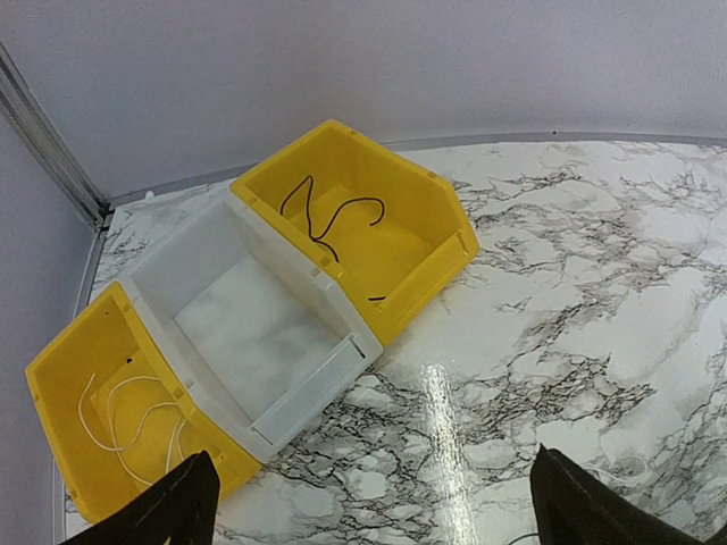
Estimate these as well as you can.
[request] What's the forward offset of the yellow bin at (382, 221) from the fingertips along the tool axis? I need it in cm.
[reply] 29.6 centimeters
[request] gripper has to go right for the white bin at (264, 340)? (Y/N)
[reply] N
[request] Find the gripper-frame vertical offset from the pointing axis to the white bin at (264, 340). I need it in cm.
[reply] down: 8.9 centimeters
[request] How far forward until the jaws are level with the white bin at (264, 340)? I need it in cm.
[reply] 20.1 centimeters
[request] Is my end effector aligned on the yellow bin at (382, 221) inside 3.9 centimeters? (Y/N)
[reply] Y
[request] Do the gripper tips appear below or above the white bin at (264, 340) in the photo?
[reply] below
